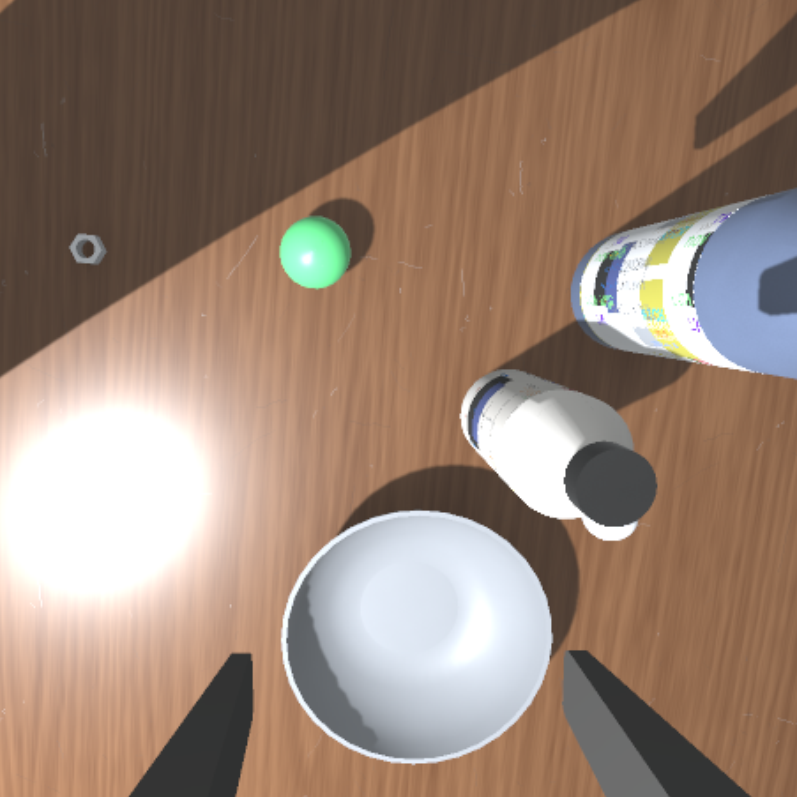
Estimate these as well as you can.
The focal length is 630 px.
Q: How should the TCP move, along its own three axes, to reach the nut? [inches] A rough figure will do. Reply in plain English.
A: The displacement from the fingertips to the nut in the end-effector frame is 7 inches to the left, 4 inches up and 11 inches forward.
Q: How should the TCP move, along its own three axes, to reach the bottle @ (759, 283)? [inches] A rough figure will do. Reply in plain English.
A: The displacement from the fingertips to the bottle @ (759, 283) in the end-effector frame is 5 inches to the right, 3 inches up and 5 inches forward.
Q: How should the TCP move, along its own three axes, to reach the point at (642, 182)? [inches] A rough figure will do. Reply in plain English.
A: The displacement from the fingertips to the point at (642, 182) in the end-effector frame is 6 inches to the right, 5 inches up and 11 inches forward.
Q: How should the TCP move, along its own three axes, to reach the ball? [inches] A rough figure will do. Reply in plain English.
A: The displacement from the fingertips to the ball in the end-effector frame is 1 inch to the left, 4 inches up and 9 inches forward.
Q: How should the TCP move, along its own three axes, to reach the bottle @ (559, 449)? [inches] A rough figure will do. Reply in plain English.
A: The displacement from the fingertips to the bottle @ (559, 449) in the end-effector frame is 3 inches to the right, 0 inches up and 6 inches forward.
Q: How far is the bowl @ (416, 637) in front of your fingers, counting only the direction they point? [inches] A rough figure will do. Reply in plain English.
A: Measured along the approach axis, the fingertips are short of the bowl by 11 inches.
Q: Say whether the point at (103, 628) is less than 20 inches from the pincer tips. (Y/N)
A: Y.
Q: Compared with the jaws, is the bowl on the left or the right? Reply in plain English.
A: Relative to the end effector, the bowl falls on the right.
